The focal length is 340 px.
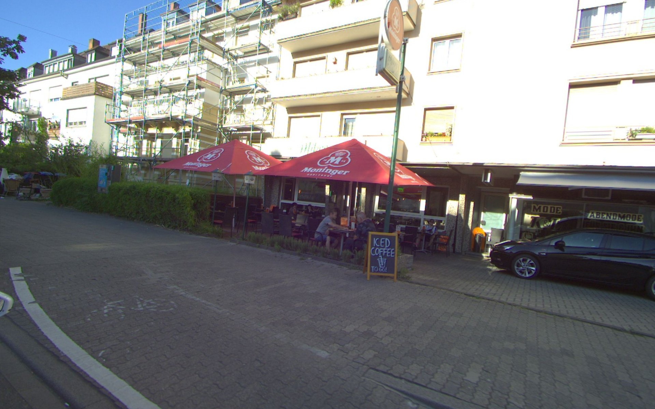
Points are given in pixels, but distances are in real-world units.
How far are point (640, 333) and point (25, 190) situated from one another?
23237mm

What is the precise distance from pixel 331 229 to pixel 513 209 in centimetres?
677

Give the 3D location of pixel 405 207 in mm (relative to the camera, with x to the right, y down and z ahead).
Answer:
(5160, -434, 22809)

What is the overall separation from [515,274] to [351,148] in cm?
560

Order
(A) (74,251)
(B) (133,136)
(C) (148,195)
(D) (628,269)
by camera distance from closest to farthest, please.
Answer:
(A) (74,251), (D) (628,269), (C) (148,195), (B) (133,136)

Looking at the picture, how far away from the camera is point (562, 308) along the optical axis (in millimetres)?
5790

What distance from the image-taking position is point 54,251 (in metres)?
6.26

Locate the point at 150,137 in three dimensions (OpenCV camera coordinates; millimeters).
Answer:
(-11380, -4703, 21449)

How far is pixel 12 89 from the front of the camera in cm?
1237

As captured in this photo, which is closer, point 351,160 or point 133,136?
point 351,160

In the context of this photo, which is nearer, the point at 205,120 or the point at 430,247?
the point at 430,247

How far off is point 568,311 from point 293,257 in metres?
5.23

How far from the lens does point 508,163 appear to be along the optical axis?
10.7m

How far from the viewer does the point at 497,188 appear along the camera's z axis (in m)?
12.5

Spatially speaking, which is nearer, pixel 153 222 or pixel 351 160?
pixel 351 160

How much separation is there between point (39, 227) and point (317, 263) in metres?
7.40

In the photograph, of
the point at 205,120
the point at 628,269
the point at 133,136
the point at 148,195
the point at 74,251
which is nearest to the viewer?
the point at 74,251

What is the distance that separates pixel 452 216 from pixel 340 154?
20.5 ft

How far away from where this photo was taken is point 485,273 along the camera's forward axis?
9147mm

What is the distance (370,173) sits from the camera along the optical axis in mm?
7842

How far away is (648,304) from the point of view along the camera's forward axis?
704 centimetres

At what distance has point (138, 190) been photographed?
35.5 feet

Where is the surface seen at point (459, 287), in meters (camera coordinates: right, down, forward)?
(2.63, 1.42, 6.78)
